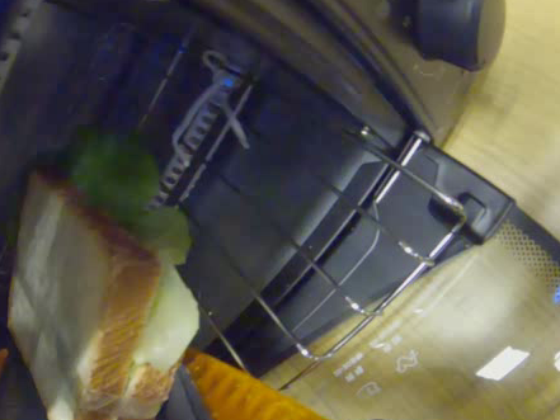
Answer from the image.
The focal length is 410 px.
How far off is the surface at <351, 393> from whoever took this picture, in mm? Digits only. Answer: 174
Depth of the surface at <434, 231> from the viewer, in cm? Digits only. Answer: 16.8
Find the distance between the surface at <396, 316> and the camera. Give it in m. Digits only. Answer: 0.174
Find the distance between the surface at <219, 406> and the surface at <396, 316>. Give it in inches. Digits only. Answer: 4.0
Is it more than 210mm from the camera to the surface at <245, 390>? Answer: No.
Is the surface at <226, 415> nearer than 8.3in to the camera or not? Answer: Yes.
